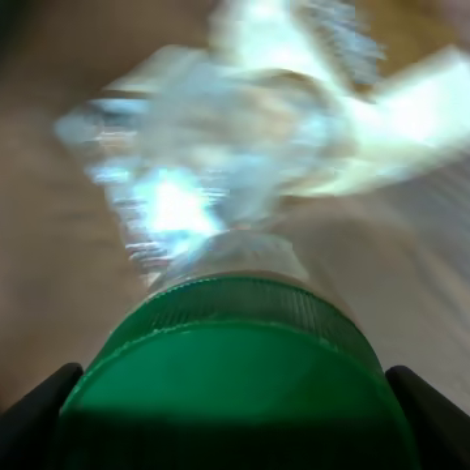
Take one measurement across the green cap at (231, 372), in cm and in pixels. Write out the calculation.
Actual size: about 4.7 cm
Endpoints: (86, 372), (381, 372)
Apparent size = 381 - 86 = 295 px
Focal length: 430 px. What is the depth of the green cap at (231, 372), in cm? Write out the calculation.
Depth = focal length * actual size / apparent size = 430 * 4.7 / 295 = 6.9 cm
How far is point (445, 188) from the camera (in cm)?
24.0
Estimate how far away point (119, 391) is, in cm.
6.6
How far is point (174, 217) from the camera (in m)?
0.28
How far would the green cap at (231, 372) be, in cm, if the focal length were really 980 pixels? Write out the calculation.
Depth = focal length * actual size / apparent size = 980 * 4.7 / 295 = 15.6 cm
